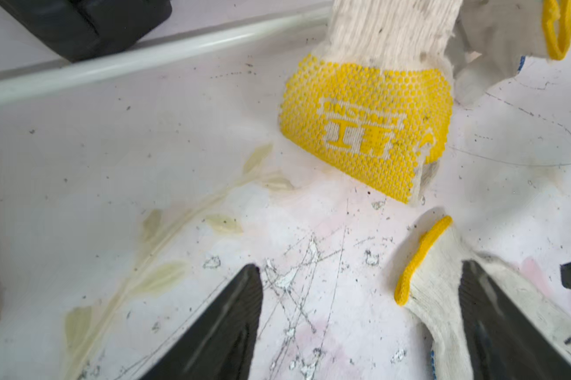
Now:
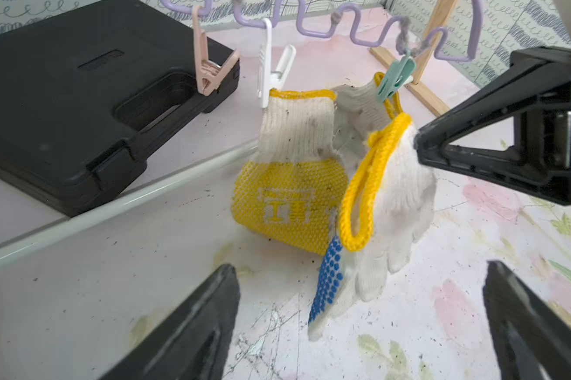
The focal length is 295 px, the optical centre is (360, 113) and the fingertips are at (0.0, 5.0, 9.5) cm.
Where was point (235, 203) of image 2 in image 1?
[284, 113]
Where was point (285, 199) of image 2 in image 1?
[358, 121]
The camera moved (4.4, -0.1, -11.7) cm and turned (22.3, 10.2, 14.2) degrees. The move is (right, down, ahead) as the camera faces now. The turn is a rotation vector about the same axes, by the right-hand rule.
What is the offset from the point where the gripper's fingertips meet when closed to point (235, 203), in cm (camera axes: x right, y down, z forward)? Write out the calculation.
Same point in image 1: (284, 113)
Lens distortion: small, but non-square pixels can throw off triangulation
Estimated depth ≈ 27.6 cm
Right of the camera ≈ -11.7 cm
Down from the camera ≈ 7.9 cm
From the fingertips = (right, down, depth) - fingertips = (-11.7, 7.9, 27.6) - (0.0, 5.0, 9.5) = (-11.7, 2.9, 18.1) cm
Would closing now pinch that exact spot? no
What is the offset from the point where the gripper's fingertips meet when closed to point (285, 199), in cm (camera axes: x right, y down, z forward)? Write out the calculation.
Same point in image 1: (358, 121)
Lens distortion: small, but non-square pixels can throw off triangulation
Estimated depth ≈ 28.4 cm
Right of the camera ≈ -7.2 cm
Down from the camera ≈ 7.8 cm
From the fingertips = (right, down, depth) - fingertips = (-7.2, 7.8, 28.4) - (0.0, 5.0, 9.5) = (-7.2, 2.8, 18.9) cm
Would closing now pinch that exact spot? no
